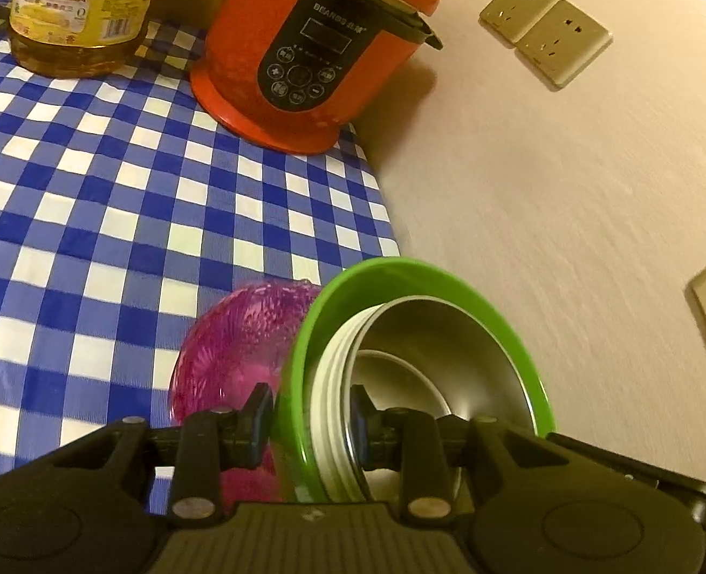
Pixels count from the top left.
<question>distance camera the spot at (96, 403)</question>
<answer>7.7 inches.</answer>
<question>How far is the spot at (304, 235) from where the picture was taken?</question>
<answer>About 15.0 inches from the camera.</answer>
<question>Figure out whether the spot at (69, 341) or the spot at (219, 419) is nearer the camera.</question>
<answer>That's the spot at (219, 419).</answer>
<question>Using depth, how far is the spot at (96, 403) from the spot at (69, 341)?</question>
<answer>~1.7 inches</answer>
<question>Please compute the straight-line distance between the spot at (46, 421) and the spot at (573, 56).</question>
<answer>~20.0 inches</answer>
